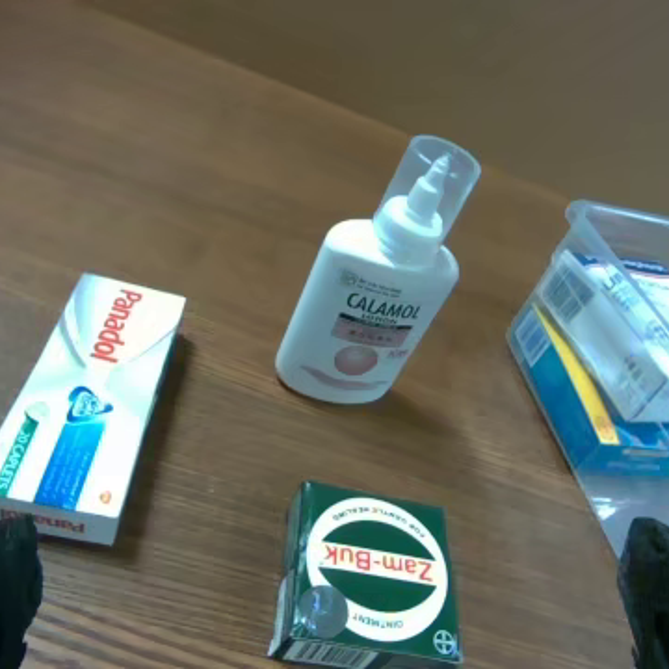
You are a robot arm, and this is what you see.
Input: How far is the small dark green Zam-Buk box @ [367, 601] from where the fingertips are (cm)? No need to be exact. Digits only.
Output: 14
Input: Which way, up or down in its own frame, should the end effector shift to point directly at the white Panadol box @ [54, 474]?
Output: down
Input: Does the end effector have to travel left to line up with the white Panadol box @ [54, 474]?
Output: yes
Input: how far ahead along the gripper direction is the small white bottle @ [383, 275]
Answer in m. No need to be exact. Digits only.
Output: 0.17
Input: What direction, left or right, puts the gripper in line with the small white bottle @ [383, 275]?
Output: right
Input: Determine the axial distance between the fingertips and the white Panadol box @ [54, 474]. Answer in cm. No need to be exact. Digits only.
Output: 10
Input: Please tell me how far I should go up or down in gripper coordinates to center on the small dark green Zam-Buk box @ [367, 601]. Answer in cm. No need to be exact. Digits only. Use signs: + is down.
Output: 11
